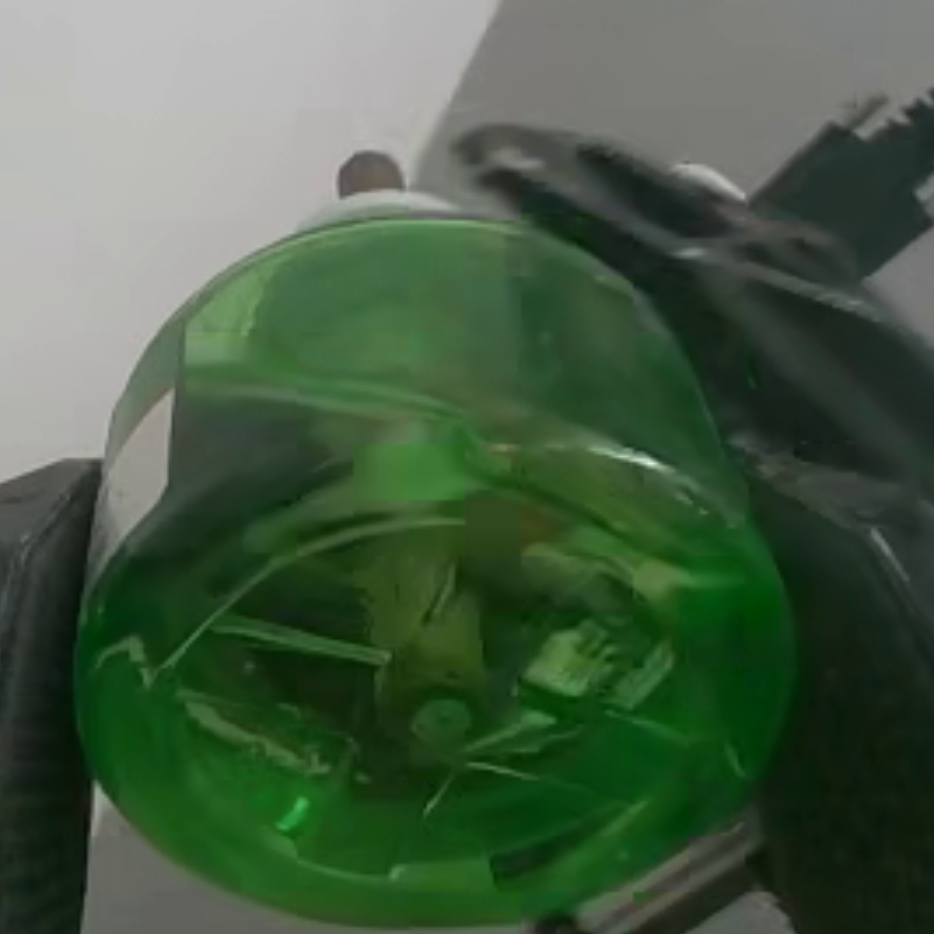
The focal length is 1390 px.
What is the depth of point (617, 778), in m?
0.08
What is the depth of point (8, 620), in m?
0.07
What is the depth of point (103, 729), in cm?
8.1
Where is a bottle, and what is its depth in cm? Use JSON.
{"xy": [404, 561], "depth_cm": 7.7}
